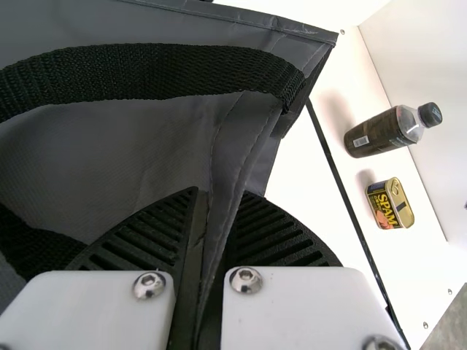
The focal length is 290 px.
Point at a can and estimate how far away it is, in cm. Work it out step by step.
Pixel: (392, 213)
Edges: (380, 181), (398, 228)
Span in the image = sqrt((398 - 380)**2 + (228 - 181)**2) = 50 px
Actual span ~ 9.6 cm
Depth = focal length * actual span / span in the image = 290 * 9.6 / 50 = 55.7 cm
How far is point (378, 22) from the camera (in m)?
0.707
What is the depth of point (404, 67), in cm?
68.8
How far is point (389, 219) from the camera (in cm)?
56.1
